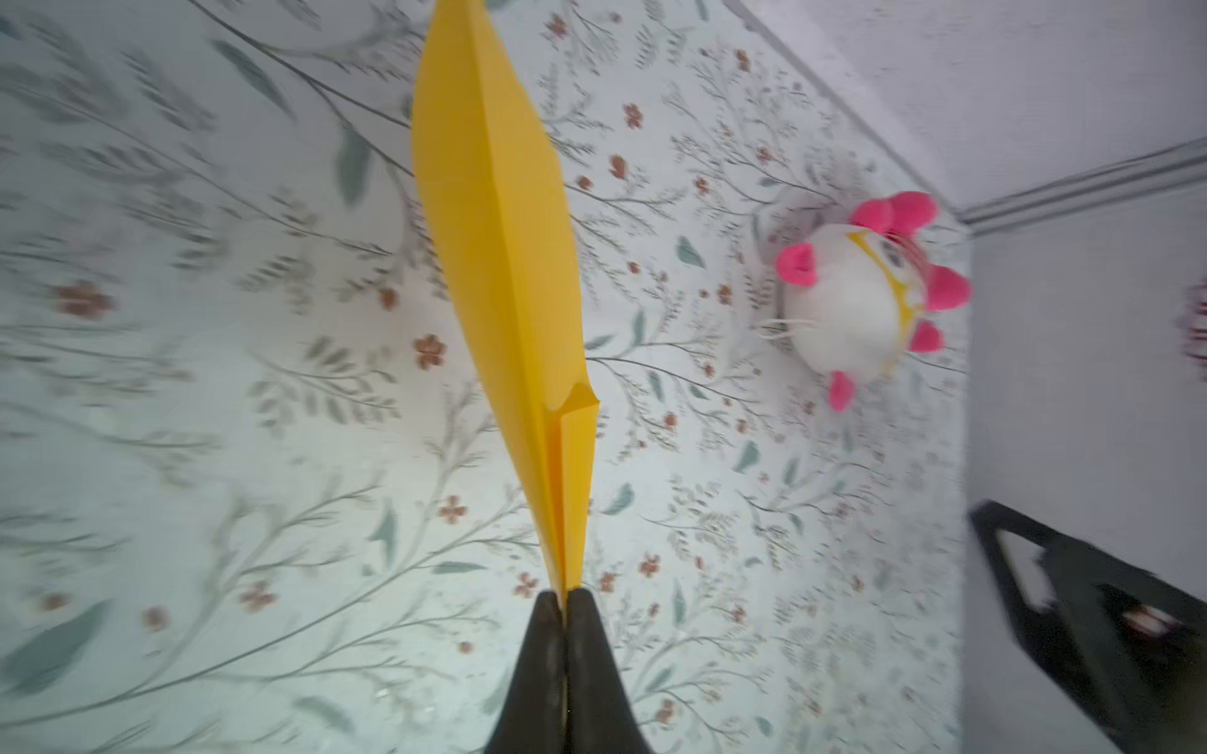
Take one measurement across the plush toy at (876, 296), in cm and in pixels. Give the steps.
Physical size ≈ 10.9 cm
Endpoints: (831, 224), (911, 351)
Size in the image = sqrt((911 - 831)^2 + (351 - 224)^2) = 150 px
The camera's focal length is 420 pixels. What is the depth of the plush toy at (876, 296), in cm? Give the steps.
Depth = focal length * physical size / size in the image = 420 * 10.9 / 150 = 30.5 cm
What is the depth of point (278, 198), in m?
0.188
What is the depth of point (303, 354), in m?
0.191
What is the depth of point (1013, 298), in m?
0.602
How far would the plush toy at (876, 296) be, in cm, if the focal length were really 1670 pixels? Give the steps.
Depth = focal length * physical size / size in the image = 1670 * 10.9 / 150 = 121.4 cm
